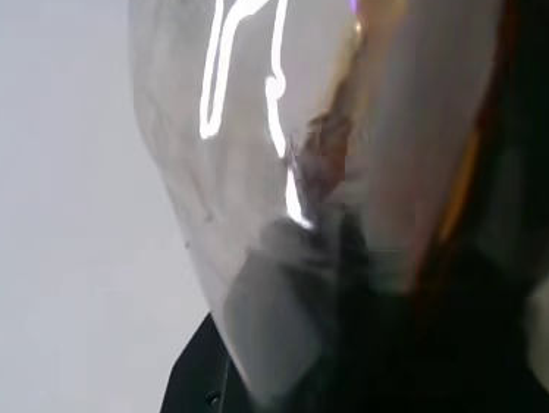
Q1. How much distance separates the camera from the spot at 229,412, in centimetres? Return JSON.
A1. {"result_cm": 6.8}

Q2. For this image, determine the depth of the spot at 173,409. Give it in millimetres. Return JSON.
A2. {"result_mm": 69}

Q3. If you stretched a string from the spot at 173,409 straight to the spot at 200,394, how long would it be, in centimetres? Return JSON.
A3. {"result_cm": 0.3}

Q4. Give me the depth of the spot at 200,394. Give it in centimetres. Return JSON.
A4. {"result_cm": 7.0}

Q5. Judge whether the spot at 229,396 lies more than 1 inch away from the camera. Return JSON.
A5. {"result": true}

